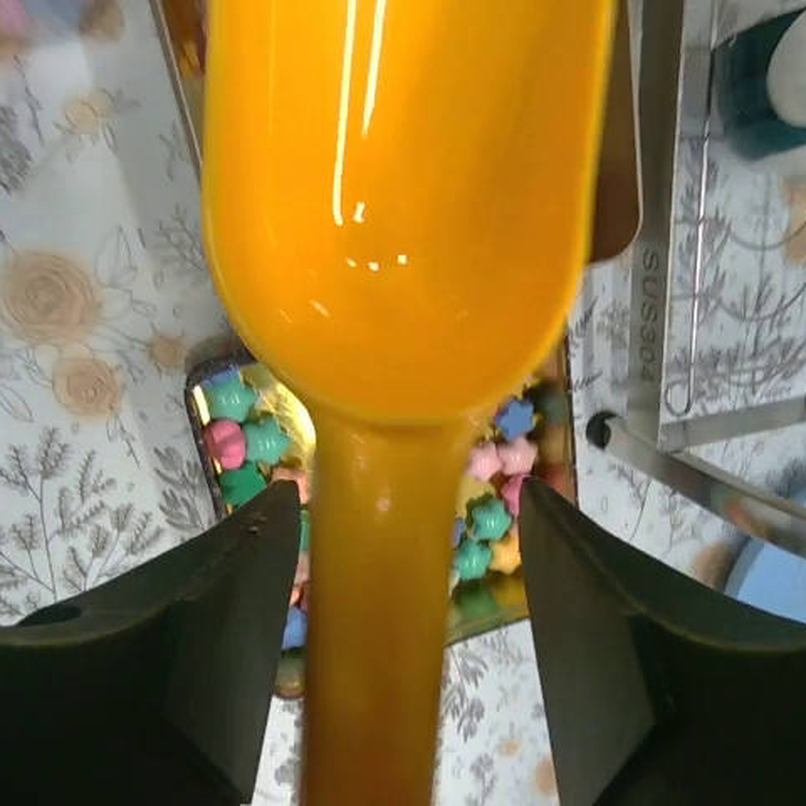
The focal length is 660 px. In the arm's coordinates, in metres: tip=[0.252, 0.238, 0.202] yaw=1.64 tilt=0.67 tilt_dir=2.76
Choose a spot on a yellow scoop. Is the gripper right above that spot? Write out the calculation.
Yellow scoop: pixel (402, 146)
Spot straight below the gripper: (289, 349)
Gap right in the image ≈ -0.007 m (measured parallel to the ground, though from here the point appears right of the landing spot)
Gap up in the image ≈ 0.072 m
Image right, in the arm's axes = (cos(yaw), sin(yaw)) = (cos(1.64), sin(1.64)) = (-0.069, 0.998)
Image up, in the arm's axes = (-sin(yaw), cos(yaw)) = (-0.998, -0.069)
Move = gap right × image right + gap up × image up = -0.007 × (-0.069, 0.998) + 0.072 × (-0.998, -0.069) = (-0.071, -0.012) m
Target = tip + move = (0.252, 0.238) + (-0.071, -0.012) = (0.181, 0.226) m
Length of the move = √((-0.071)² + (-0.012)²) = 0.072 m
Lined up (within 0.02 m)? 0.072 ≥ 0.02, so no
